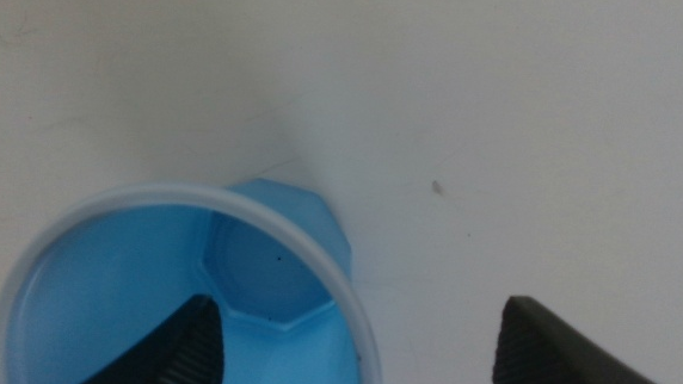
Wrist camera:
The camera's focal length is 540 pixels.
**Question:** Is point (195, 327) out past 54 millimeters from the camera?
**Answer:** yes

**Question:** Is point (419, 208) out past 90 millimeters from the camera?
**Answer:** yes

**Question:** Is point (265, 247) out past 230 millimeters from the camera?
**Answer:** no

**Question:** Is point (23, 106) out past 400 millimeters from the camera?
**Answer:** no

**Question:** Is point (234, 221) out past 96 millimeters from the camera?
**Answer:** yes

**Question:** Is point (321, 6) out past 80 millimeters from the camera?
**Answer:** yes

